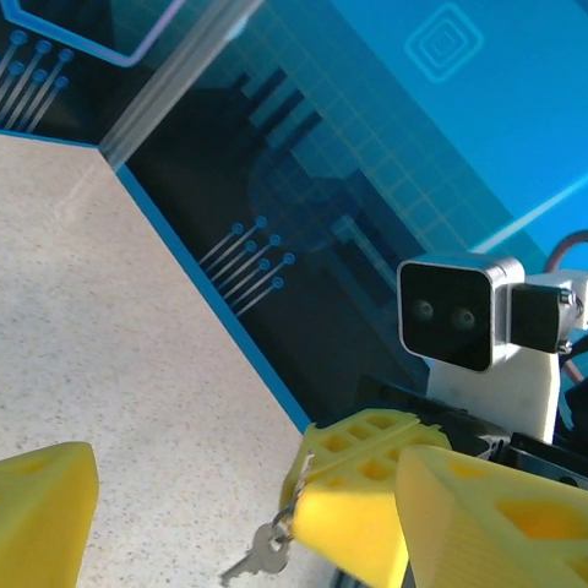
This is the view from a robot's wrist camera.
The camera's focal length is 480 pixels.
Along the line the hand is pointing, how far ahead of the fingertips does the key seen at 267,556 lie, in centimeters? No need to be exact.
3 centimeters.
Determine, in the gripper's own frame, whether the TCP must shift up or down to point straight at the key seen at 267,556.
Down.
